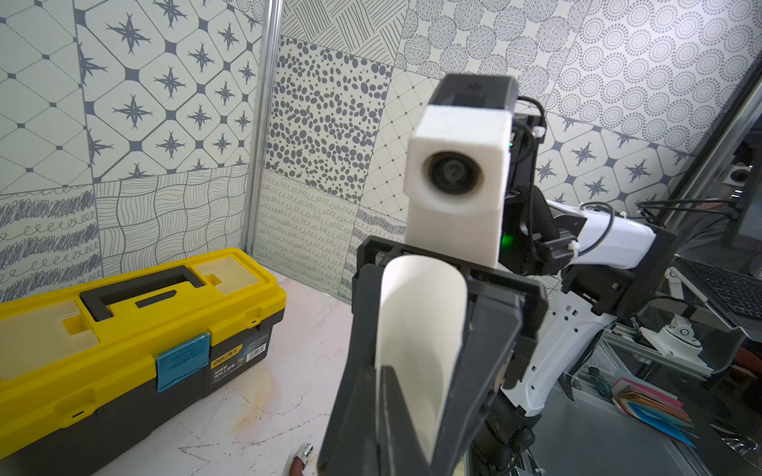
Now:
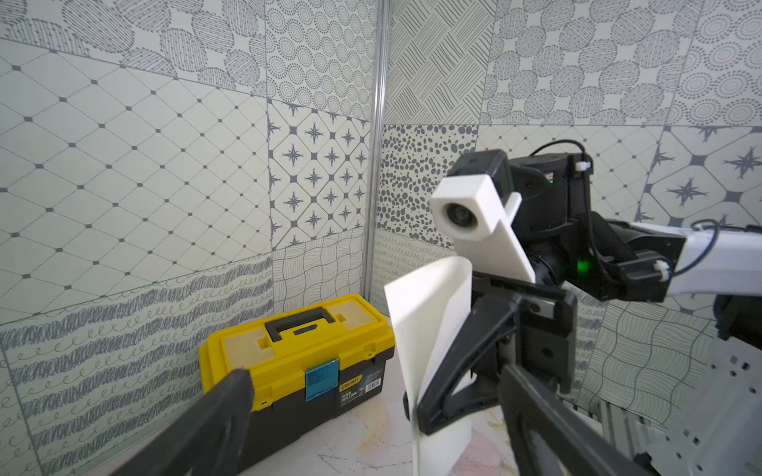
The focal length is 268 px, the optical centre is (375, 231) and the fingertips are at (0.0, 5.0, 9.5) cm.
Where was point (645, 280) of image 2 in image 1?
[561, 259]
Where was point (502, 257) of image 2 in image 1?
[472, 236]
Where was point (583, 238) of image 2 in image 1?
[516, 213]
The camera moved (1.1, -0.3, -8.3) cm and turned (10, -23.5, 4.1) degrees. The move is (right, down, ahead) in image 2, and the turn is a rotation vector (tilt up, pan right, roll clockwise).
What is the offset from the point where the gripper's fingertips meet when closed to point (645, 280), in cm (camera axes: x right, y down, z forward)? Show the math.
Same point in image 1: (561, 259)
Lens distortion: small
Without the rotation = (561, 259) rotated by (-10, 23.5, -4.1) degrees = (831, 312)
Shift in x = 831 - 645 = 186 px
Pixels from centre = 831 - 375 = 456 px
Depth = (focal length × move right - pixels from centre × move ahead) / shift = (268 × 1.1 - 456 × (-8.3)) / 186 = (294.8 - (-3784.8)) / 186 = 4079.6 / 186 = 21.9 cm
Right of the camera ≈ 22.2 cm
Down from the camera ≈ 3.7 cm
Offset = (right, down, depth) - fingertips = (22.2, 3.7, 21.9) - (0.0, 5.0, 9.5) = (22.2, -1.3, 12.4) cm
Would closing now pinch that exact spot? no
